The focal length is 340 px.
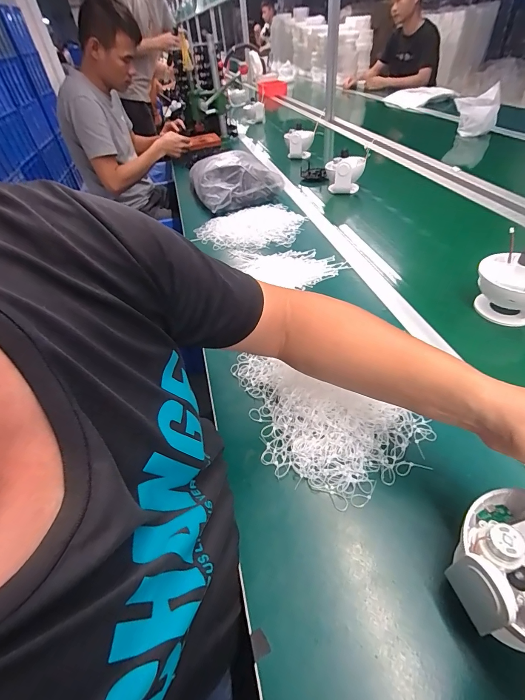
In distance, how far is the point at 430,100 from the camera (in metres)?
1.85

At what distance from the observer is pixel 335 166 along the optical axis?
99.3 cm

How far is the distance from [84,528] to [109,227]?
18.9cm

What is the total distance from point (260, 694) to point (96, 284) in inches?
13.92

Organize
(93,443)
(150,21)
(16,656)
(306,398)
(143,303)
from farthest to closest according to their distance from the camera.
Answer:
(150,21)
(306,398)
(143,303)
(93,443)
(16,656)

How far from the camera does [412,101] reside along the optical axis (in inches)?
75.75

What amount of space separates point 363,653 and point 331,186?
1122mm

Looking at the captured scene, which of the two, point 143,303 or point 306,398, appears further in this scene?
point 306,398

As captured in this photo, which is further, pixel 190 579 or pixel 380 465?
pixel 380 465

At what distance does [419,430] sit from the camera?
1.431ft

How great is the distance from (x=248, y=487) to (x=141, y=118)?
8.603ft

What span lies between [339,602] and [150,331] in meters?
0.31

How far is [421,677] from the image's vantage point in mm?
280

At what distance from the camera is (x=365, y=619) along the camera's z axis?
314 mm

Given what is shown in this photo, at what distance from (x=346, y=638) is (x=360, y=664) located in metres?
0.02

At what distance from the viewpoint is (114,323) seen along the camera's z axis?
9.17 inches

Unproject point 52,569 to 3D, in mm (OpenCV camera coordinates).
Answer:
(-102, 106, 163)

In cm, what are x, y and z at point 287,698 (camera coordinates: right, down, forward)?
(2.0, 28.3, 27.4)

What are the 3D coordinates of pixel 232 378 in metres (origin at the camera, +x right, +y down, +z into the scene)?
(-0.049, 0.046, 0.539)

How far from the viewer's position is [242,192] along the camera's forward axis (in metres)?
1.00

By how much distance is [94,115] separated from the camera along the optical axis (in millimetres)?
1197

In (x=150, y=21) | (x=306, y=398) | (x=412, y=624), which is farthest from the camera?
(x=150, y=21)

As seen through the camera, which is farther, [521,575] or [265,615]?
[265,615]
